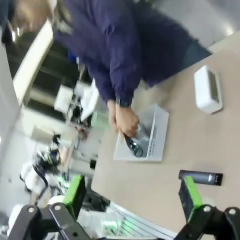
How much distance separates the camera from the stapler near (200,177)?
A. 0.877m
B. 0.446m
B. 0.446m
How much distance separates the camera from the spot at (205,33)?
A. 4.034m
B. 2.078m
B. 2.078m
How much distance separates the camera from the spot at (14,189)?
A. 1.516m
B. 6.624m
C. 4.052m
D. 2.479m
C. 4.052m
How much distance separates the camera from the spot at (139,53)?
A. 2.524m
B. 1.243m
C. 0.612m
C. 0.612m
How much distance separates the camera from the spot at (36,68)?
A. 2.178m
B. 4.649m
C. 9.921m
B. 4.649m
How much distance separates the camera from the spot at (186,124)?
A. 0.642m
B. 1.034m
A. 0.642m
